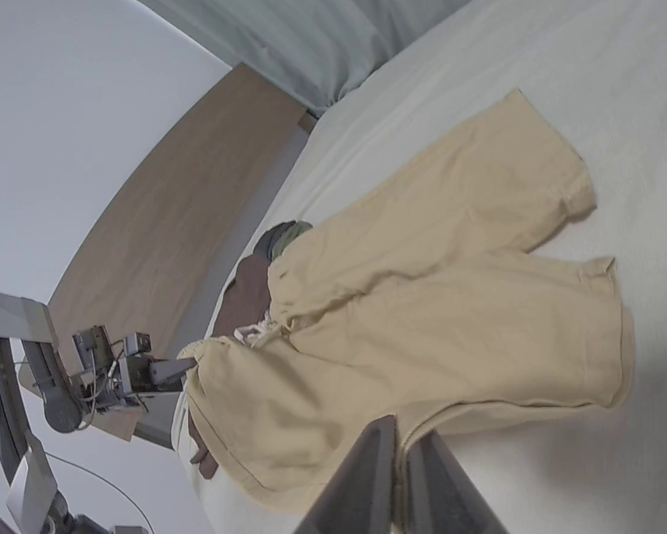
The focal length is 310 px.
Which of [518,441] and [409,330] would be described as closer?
[518,441]

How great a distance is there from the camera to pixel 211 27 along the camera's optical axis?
114.4 cm

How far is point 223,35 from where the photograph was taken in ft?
3.855

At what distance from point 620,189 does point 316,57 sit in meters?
1.365

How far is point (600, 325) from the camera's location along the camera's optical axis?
124mm

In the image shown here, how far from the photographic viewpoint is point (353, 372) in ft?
0.885

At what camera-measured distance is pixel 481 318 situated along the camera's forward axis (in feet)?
0.600

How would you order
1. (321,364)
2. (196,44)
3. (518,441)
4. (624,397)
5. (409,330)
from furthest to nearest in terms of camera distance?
1. (196,44)
2. (321,364)
3. (409,330)
4. (518,441)
5. (624,397)

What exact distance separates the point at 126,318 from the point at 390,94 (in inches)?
39.76

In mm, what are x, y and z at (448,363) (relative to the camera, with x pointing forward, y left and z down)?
(193, -76, 66)

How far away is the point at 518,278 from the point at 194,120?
131.2cm

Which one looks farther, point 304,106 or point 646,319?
point 304,106

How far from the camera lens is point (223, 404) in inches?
12.94

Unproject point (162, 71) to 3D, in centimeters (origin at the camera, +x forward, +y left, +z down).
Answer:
(113.3, 76.7, -80.8)

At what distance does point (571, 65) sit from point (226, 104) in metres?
1.292

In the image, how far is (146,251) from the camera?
96.6 centimetres

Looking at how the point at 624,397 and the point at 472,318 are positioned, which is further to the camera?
the point at 472,318

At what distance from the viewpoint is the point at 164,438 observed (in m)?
0.873

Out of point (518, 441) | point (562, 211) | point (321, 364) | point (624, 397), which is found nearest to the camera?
point (624, 397)

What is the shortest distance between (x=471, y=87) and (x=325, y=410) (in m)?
0.488

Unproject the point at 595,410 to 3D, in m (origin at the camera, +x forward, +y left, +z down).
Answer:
(0.120, -0.136, 0.080)

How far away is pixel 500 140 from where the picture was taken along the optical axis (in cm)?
27.6

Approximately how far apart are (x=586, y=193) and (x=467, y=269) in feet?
0.332
